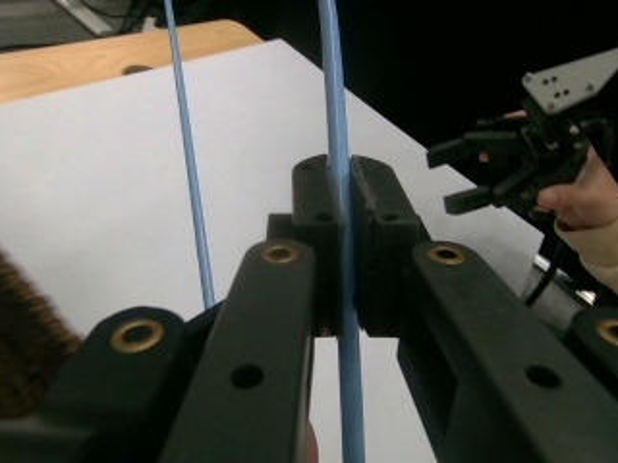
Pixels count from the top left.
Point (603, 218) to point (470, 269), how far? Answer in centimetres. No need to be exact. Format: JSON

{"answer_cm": 40}

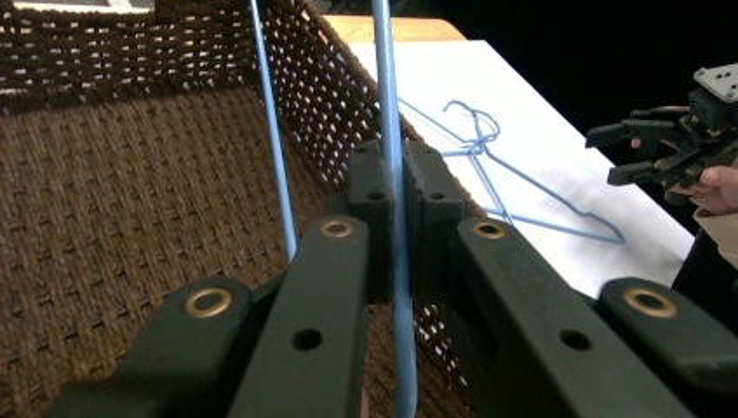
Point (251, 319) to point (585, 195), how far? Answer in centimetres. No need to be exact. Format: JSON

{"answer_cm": 58}

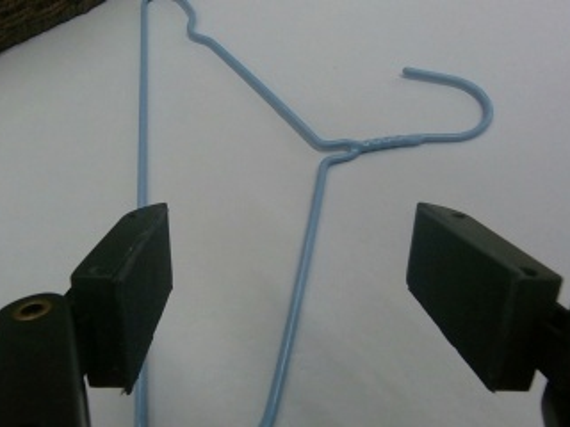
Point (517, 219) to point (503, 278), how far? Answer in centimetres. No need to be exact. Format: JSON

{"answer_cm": 14}

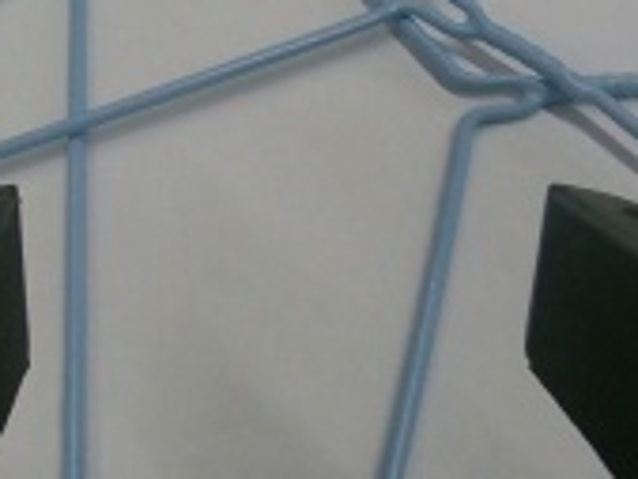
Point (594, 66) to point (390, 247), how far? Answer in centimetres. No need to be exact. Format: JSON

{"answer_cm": 8}

